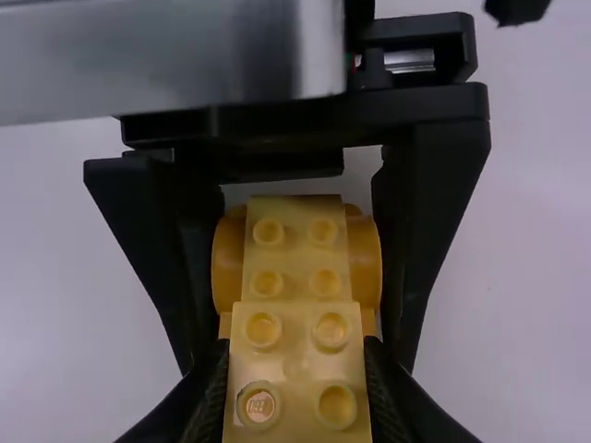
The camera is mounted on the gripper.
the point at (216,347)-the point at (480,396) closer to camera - The point at (216,347)
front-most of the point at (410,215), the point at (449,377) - The point at (410,215)
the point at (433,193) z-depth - 8.9 cm
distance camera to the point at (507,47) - 21.7 cm
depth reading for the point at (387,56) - 9.3 cm
